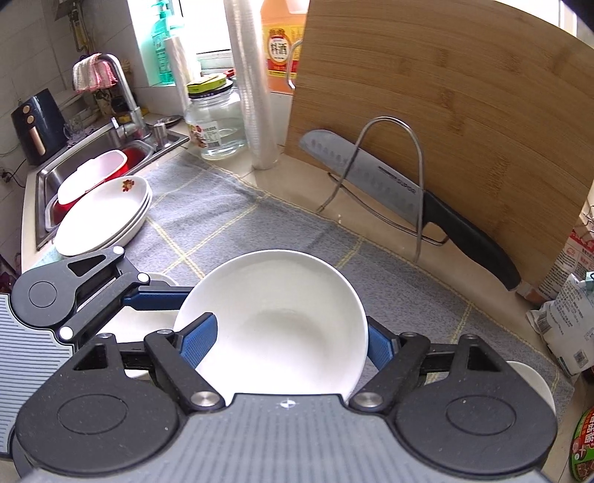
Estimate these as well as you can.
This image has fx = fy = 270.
- the surface at (x=371, y=310) depth from viewpoint (cm): 26.3
- the surface at (x=471, y=60) / the cutting board near (x=463, y=111) distance (cm): 5.4
- depth at the surface at (x=464, y=272) (cm): 27.5
- the cutting board near (x=463, y=111)-the surface at (x=74, y=149) closer to camera: cutting board near (x=463, y=111)
- depth of the surface at (x=471, y=60) (cm): 16.3
- the surface at (x=479, y=127) vs the surface at (x=157, y=134) farther: surface at (x=157, y=134)
